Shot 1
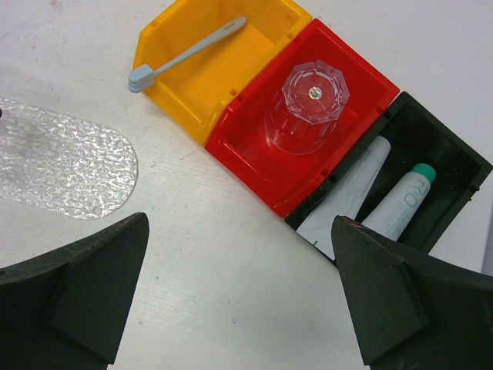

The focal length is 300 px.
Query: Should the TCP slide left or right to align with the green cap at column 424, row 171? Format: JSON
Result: {"estimate": "right"}
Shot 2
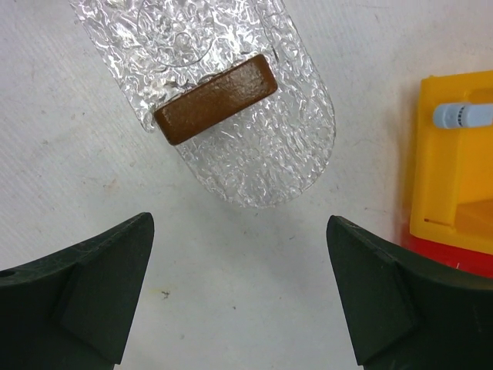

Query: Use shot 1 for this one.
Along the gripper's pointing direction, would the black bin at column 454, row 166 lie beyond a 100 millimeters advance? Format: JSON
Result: {"estimate": true}
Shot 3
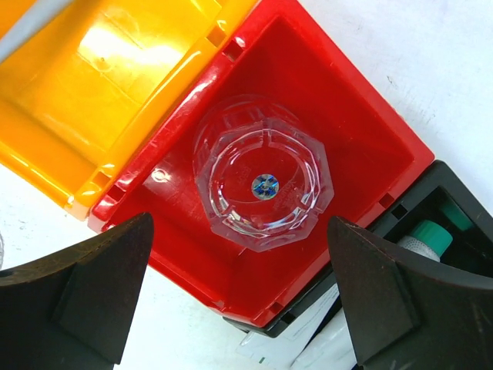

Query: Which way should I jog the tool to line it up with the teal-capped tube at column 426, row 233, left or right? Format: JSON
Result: {"estimate": "right"}
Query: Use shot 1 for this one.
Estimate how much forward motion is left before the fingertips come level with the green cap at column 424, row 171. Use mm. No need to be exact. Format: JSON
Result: {"estimate_mm": 155}
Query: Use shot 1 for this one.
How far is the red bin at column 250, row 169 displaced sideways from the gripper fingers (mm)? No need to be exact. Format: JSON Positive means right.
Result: {"right_mm": 9}
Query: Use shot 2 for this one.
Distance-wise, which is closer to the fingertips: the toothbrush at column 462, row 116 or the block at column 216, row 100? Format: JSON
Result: {"estimate": "block"}
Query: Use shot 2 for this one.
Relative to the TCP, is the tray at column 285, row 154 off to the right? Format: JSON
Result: {"estimate": true}
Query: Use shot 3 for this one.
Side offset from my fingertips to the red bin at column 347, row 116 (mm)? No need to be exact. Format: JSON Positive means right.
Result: {"right_mm": 66}
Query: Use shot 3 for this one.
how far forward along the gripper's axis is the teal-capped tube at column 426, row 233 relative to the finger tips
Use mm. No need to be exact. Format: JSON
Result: {"estimate_mm": 40}
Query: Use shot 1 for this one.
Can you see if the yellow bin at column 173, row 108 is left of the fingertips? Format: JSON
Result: {"estimate": true}
